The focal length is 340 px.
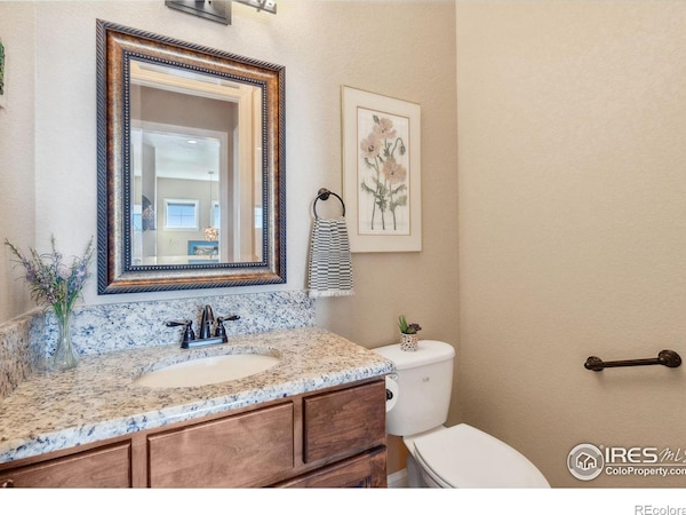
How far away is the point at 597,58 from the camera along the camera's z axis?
128 centimetres

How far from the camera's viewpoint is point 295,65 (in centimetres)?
136

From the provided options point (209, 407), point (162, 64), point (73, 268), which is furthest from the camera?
point (162, 64)

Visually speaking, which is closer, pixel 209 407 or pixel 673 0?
pixel 209 407

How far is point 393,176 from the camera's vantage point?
5.26 ft

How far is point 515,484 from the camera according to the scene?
1.08m

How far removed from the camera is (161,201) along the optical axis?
1126mm

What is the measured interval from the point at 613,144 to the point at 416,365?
1.08m

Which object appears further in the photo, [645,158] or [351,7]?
[351,7]

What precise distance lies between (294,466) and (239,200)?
0.86m

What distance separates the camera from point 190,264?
3.83ft

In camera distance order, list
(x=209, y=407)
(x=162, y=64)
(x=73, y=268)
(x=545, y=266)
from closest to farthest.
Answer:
(x=209, y=407)
(x=73, y=268)
(x=162, y=64)
(x=545, y=266)

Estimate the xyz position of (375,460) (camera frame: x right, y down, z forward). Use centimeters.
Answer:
(9, 55, 93)

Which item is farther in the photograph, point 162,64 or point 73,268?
point 162,64

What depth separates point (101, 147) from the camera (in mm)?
1038

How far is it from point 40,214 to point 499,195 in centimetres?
174

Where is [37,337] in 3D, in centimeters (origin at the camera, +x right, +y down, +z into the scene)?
(-83, 22, 94)

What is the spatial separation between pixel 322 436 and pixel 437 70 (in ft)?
5.72

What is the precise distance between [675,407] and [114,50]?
2089 mm

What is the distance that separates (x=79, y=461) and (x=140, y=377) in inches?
12.6

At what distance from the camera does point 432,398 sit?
1423 millimetres

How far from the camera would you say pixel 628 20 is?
120 centimetres

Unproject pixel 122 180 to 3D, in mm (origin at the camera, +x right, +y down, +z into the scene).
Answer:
(-686, -241, 1069)
